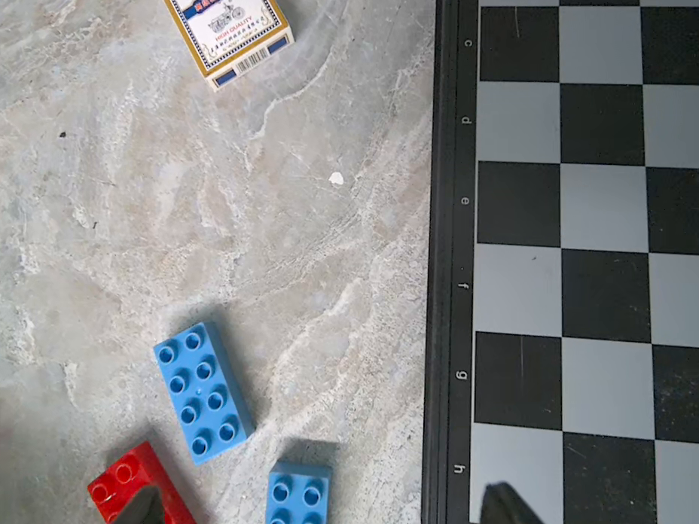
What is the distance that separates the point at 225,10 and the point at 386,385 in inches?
8.71

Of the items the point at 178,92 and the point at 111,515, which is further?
the point at 178,92

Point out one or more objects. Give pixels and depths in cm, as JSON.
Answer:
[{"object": "chessboard", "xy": [648, 199], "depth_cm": 25.1}, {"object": "card deck", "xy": [218, 0], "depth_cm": 28.7}]

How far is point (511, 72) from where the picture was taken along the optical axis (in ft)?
0.84

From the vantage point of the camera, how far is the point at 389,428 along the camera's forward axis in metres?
0.28

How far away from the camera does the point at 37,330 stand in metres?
0.30

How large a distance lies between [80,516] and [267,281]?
0.16m

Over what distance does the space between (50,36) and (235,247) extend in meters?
0.18

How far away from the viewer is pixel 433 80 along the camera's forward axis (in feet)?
0.98

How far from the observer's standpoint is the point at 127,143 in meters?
0.30

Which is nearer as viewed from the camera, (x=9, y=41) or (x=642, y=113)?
(x=642, y=113)

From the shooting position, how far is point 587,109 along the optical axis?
25.5cm

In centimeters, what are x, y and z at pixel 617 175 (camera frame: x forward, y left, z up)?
(25.3, -12.8, 4.0)

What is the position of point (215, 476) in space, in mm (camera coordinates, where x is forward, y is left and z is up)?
(287, 76, -110)

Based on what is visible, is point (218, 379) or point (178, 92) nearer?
point (218, 379)

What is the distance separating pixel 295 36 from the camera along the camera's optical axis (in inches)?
11.91

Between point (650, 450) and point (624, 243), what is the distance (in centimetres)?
8.7

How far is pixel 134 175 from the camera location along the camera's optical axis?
30.0 centimetres
